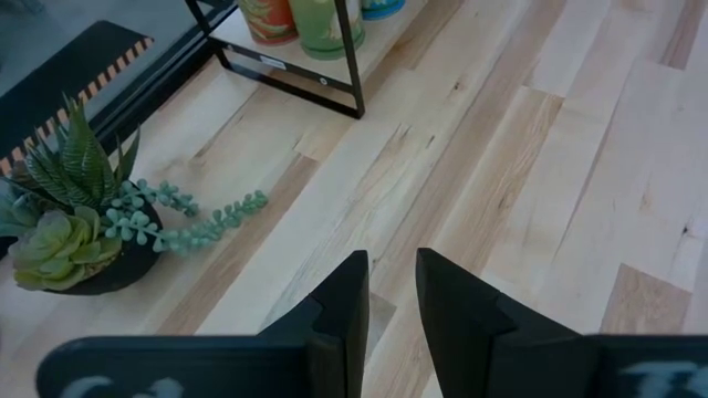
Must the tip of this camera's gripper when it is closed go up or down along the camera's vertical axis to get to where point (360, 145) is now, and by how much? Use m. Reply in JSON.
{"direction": "up", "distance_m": 0.077}

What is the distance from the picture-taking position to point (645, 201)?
0.293 meters

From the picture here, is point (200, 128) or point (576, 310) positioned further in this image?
point (200, 128)

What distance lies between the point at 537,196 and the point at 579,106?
0.374ft

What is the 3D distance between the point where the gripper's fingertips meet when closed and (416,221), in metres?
0.207

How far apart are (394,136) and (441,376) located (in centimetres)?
29.7

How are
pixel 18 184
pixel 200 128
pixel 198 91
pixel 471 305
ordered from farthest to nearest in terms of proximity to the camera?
pixel 198 91, pixel 200 128, pixel 18 184, pixel 471 305

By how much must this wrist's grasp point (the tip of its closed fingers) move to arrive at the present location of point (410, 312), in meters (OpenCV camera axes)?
(0.031, 0.066, 0.167)

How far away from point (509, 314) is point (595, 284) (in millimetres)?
257

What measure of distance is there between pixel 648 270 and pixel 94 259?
412 mm

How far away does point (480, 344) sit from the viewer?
0.062 m

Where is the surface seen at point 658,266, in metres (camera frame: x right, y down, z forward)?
(0.228, 0.049, 0.268)

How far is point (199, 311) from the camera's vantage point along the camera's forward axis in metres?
0.300

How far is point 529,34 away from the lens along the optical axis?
0.402 metres

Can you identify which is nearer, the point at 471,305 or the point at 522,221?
the point at 471,305

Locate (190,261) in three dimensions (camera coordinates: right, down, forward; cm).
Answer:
(-15.1, 5.3, 32.4)

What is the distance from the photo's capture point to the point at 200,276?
0.315 meters

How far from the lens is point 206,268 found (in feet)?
1.043

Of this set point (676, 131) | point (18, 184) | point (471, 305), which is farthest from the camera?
point (676, 131)

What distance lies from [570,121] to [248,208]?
0.317 m

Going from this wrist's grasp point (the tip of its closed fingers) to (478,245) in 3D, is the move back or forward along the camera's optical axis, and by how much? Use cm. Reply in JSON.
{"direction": "forward", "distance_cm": 18.5}

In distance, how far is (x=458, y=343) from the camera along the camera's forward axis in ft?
0.236

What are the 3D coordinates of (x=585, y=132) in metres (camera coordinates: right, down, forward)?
(0.214, -0.066, 0.332)

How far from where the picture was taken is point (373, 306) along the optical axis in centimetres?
28.3

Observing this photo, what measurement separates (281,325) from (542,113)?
0.364m

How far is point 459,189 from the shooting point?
0.322 m

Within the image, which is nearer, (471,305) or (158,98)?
(471,305)
